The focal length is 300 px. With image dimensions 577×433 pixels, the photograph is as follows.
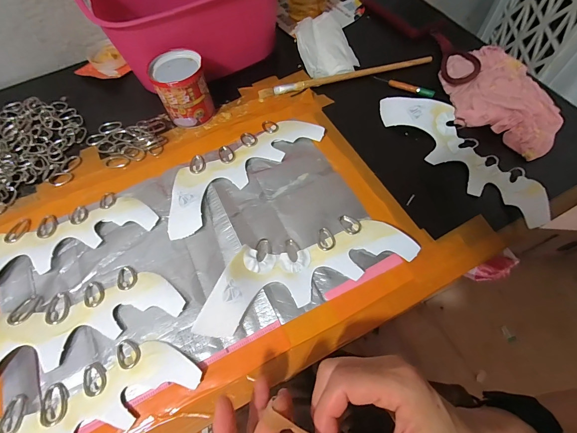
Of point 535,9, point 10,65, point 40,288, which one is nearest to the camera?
point 40,288

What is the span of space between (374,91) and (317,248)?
0.870 feet

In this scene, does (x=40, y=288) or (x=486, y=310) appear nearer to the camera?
(x=40, y=288)

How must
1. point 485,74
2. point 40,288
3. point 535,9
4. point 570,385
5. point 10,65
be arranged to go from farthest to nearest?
1. point 570,385
2. point 535,9
3. point 10,65
4. point 485,74
5. point 40,288

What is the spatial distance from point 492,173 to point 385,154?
12.9 cm

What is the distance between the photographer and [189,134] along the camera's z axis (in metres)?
0.417

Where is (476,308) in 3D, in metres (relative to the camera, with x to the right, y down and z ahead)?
(0.618, 0.302, 0.974)

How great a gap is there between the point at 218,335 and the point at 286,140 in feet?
0.833

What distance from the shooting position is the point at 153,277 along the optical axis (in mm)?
318

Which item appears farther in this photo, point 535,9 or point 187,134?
point 535,9

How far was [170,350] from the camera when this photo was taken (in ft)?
0.923

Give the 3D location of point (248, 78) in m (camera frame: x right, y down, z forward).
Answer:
(-0.071, -0.248, 0.534)

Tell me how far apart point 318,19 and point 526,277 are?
3.219 ft

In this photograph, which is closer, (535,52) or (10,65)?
(10,65)

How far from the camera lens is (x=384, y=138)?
0.404 metres

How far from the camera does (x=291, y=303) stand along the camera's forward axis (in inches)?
12.02

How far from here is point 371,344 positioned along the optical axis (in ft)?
3.096

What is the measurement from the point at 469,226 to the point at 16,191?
1.873 feet

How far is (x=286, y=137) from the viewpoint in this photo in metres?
0.403

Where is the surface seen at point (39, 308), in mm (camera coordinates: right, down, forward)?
(-263, 97, 313)

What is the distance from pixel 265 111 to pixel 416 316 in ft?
2.847

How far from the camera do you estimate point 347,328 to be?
0.296m

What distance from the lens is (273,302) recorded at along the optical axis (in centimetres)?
30.7
